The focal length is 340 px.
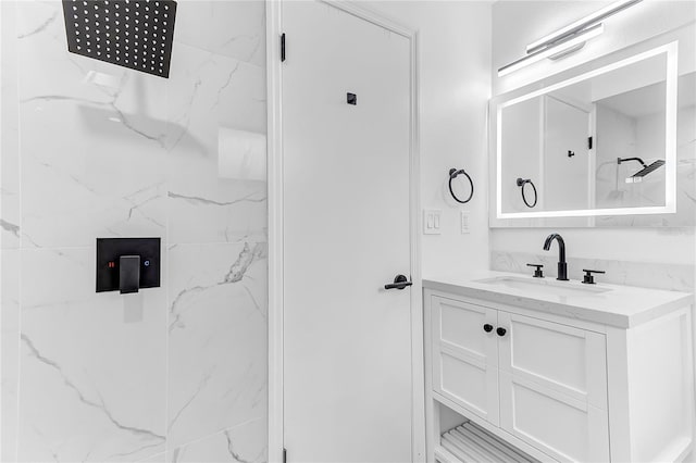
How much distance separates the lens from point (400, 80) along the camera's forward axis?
1.54 metres

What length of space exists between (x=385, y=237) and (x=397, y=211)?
14 cm

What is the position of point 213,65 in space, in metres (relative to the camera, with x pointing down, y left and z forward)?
(-0.51, 0.41, 1.04)

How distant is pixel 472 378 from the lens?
1.37m

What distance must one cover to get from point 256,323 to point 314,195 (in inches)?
19.8

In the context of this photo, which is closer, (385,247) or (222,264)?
(222,264)

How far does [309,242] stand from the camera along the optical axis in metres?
1.26

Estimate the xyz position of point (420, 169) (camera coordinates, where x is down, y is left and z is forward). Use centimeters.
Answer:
(-30, -34, 159)

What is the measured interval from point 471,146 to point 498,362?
1116 millimetres

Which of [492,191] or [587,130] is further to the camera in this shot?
[492,191]

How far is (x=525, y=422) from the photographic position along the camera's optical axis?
118 centimetres

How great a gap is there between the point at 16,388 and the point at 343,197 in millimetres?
1064

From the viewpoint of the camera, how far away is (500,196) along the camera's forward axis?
1.88m

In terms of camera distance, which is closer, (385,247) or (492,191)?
(385,247)

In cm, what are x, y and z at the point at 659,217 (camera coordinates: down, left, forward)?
(-5, -121, 131)

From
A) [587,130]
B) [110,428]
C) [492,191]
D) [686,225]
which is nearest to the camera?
[110,428]

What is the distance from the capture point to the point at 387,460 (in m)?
1.46

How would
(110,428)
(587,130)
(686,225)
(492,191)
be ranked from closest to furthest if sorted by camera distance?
(110,428) < (686,225) < (587,130) < (492,191)

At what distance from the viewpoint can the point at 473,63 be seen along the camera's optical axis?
6.11 feet

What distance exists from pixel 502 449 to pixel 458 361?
0.47 m

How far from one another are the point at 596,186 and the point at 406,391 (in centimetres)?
126

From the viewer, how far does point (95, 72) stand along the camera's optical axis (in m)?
0.87

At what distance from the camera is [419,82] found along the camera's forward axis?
5.20ft
